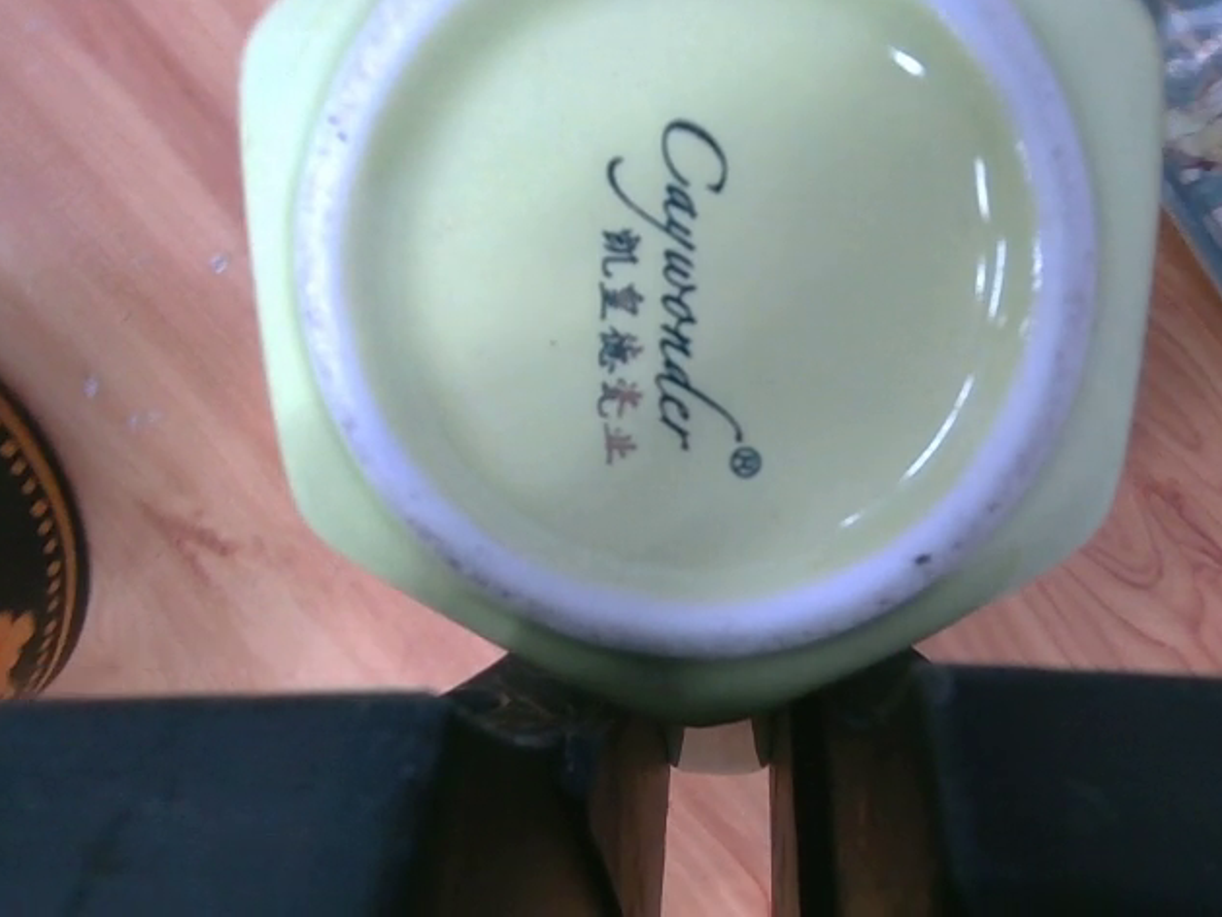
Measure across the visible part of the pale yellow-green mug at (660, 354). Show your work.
Actual size ≈ 5.9 cm
Edges: (267, 354), (1139, 354)
Apparent size = 1139 - 267 = 872 px
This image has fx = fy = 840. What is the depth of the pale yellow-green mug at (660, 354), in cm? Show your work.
Depth = focal length · actual size / apparent size = 840 · 5.9 / 872 = 5.7 cm
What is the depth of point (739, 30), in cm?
5.2
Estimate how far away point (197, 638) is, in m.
0.185
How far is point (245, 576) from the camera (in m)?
0.180
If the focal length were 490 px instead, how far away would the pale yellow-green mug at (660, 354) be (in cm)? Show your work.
Depth = focal length · actual size / apparent size = 490 · 5.9 / 872 = 3.3 cm
